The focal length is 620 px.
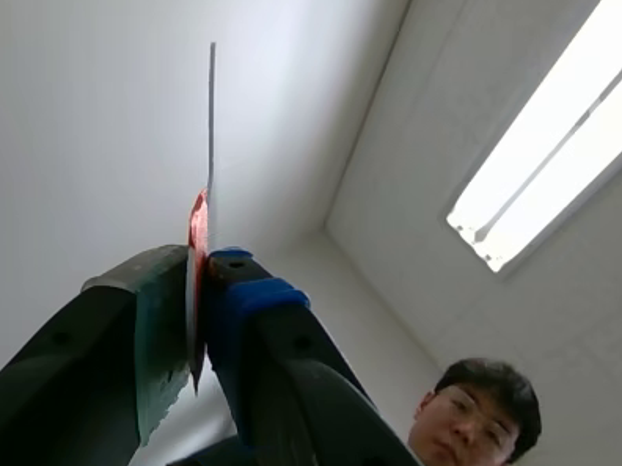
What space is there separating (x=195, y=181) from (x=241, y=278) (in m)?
1.790

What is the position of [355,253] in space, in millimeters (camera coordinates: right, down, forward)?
(192, 92, 2744)

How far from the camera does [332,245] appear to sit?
9.351 feet

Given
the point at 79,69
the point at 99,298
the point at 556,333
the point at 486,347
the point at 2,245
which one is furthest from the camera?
the point at 486,347

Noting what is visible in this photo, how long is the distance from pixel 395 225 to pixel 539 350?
68.4 cm

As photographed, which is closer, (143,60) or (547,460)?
(143,60)

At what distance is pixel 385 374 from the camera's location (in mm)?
2663

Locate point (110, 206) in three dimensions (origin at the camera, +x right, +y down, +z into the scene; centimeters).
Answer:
(-55.9, -7.5, 168.0)

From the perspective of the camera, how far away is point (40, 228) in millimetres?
1561

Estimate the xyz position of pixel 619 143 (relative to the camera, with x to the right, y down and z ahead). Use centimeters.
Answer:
(73.7, -21.4, 153.9)

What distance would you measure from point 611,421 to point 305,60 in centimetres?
148.3

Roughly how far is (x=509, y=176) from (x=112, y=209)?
115.1cm

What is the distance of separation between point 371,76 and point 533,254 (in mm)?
758

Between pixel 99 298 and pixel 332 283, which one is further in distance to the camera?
pixel 332 283

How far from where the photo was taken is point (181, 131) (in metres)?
1.621

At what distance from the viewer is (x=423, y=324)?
260.6 cm

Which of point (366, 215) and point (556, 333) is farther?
point (366, 215)

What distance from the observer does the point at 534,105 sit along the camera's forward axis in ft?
5.476

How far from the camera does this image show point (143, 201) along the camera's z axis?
5.803 ft

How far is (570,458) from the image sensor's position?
88.96 inches

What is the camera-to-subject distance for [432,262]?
7.676 feet

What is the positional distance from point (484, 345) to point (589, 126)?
1.033m

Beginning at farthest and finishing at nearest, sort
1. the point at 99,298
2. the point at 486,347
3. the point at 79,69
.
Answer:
the point at 486,347
the point at 79,69
the point at 99,298
